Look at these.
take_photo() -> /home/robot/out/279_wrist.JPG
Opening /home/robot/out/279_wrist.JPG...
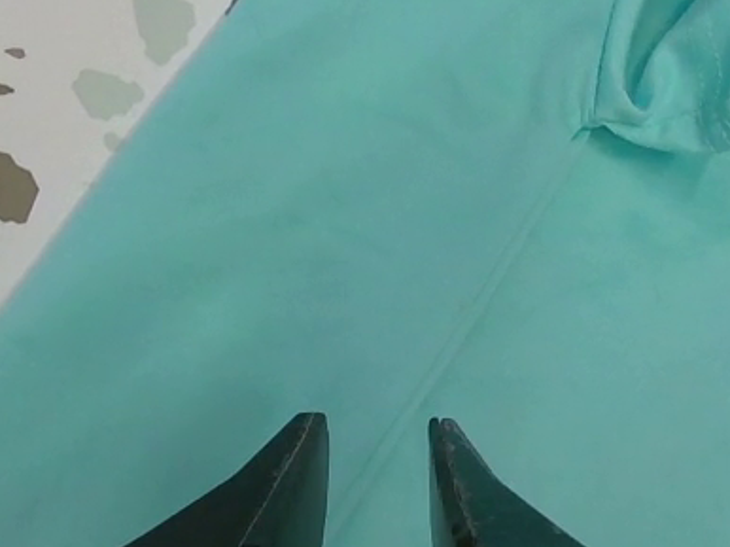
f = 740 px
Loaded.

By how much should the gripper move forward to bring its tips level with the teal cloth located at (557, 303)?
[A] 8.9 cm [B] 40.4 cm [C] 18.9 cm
A
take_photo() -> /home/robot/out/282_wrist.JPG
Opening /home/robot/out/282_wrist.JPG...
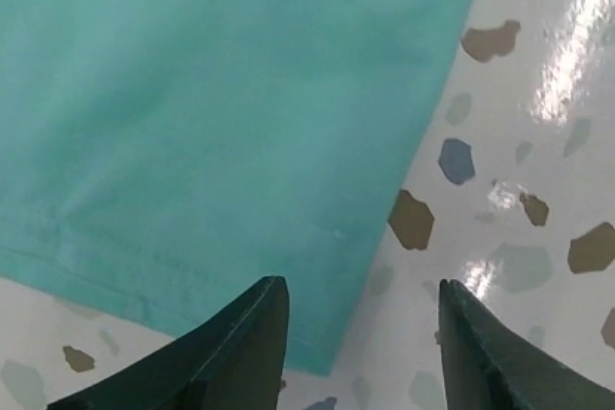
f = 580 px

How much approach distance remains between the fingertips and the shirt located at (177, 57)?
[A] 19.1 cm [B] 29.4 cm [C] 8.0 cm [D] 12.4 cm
C
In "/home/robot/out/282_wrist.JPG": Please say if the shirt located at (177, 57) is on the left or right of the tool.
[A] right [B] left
B
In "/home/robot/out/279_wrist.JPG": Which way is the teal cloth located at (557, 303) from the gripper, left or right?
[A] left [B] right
B
